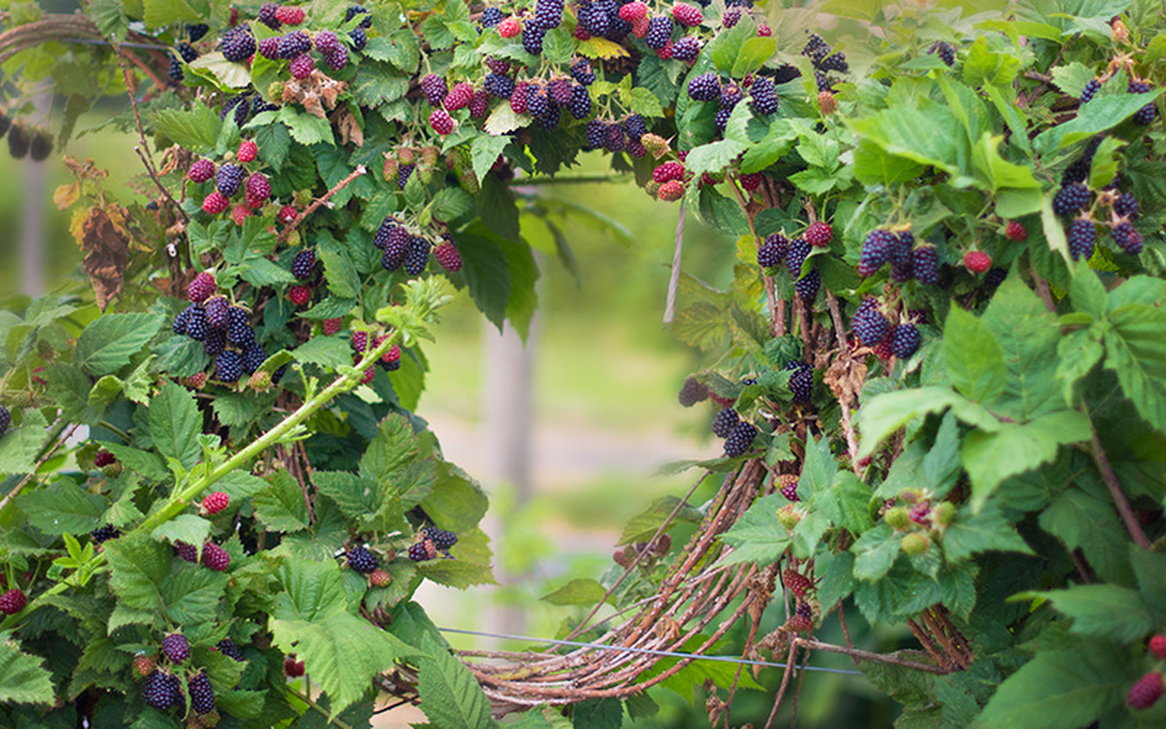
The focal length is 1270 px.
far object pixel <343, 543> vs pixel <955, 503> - pixel <343, 543>
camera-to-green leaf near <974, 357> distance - 86.8cm
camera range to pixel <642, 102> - 113.3cm
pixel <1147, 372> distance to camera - 84.9cm
